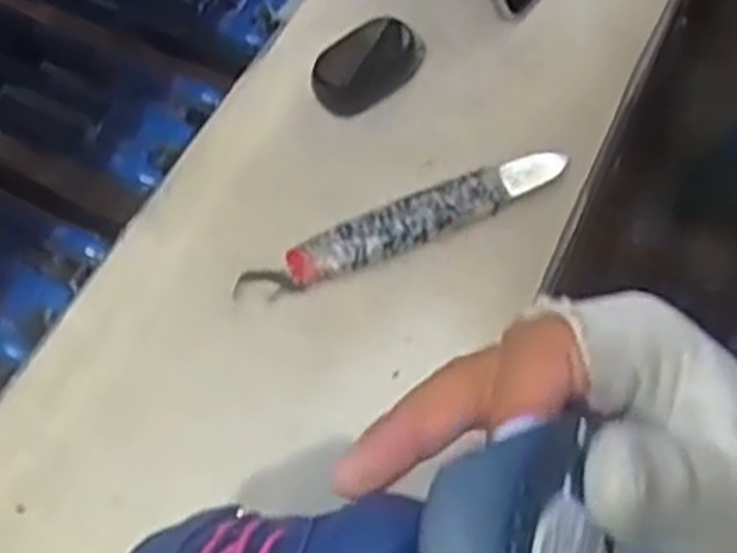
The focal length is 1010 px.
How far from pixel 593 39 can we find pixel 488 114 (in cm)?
10.4

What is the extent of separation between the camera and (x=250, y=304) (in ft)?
1.814

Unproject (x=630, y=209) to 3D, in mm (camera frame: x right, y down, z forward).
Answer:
(350, -91, 1346)

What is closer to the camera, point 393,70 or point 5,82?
point 393,70

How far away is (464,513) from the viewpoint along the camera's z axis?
23.6 centimetres

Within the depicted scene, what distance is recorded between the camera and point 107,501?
0.506 meters

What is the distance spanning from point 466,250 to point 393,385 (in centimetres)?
8.6

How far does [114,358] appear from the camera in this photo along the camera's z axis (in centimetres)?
53.7

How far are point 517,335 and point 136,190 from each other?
0.426 metres

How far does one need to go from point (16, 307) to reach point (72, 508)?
18.3 cm

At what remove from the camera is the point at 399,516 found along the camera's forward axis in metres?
0.282

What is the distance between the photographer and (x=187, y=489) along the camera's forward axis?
0.511 metres

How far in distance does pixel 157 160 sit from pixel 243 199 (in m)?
0.136

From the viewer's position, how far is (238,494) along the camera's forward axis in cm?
50.9

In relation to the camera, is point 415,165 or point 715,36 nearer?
point 415,165

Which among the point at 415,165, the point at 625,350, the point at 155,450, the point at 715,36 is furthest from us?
the point at 715,36

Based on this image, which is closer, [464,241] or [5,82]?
[464,241]

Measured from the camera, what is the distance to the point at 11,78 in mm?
714

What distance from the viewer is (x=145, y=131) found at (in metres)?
0.697

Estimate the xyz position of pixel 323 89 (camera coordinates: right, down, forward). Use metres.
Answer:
(-0.027, -0.112, 0.594)

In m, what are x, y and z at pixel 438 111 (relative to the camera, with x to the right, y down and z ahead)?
(0.043, -0.101, 0.605)

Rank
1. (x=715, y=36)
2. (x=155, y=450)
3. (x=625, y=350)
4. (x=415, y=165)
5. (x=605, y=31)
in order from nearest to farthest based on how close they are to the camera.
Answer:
1. (x=625, y=350)
2. (x=155, y=450)
3. (x=415, y=165)
4. (x=605, y=31)
5. (x=715, y=36)

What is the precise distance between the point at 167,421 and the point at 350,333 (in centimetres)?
10.2
